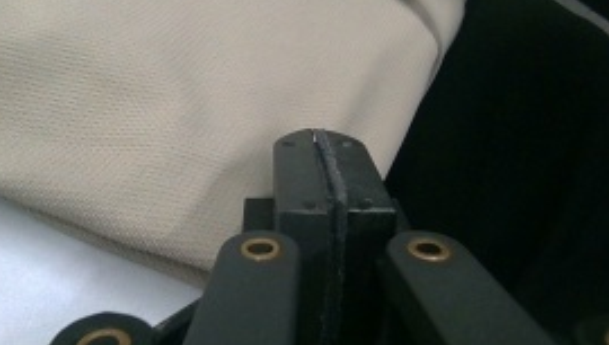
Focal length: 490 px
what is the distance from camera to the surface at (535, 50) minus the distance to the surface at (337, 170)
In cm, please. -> 22.6 centimeters more distance.
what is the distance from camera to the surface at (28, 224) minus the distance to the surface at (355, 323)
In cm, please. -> 2.7 centimeters more distance.
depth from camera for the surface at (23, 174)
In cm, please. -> Close to 10.7 centimeters.
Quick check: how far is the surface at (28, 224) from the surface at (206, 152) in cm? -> approx 4.9 centimeters
